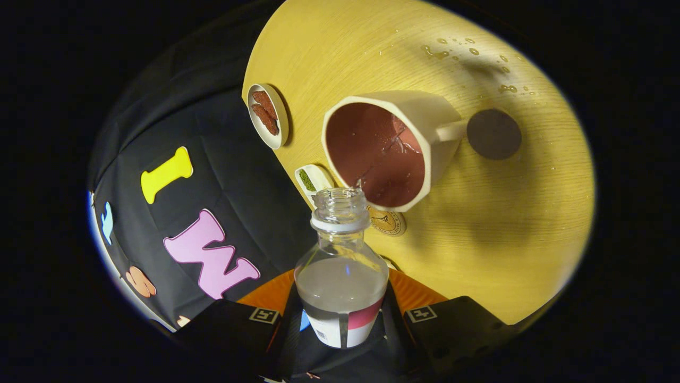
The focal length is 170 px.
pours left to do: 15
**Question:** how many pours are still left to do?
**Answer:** there are 15 pours left to do.

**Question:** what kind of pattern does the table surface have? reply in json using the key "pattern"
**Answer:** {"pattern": "wood grain"}

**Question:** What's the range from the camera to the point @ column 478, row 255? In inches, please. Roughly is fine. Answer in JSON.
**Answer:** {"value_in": 8}

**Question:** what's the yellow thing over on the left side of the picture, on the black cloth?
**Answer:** a yellow letter i

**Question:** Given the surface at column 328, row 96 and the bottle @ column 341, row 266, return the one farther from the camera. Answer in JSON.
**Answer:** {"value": "surface at column 328, row 96"}

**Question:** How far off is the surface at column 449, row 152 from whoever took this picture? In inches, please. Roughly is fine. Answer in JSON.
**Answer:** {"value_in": 4}

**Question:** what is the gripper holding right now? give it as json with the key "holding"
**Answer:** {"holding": "clear plastic bottle"}

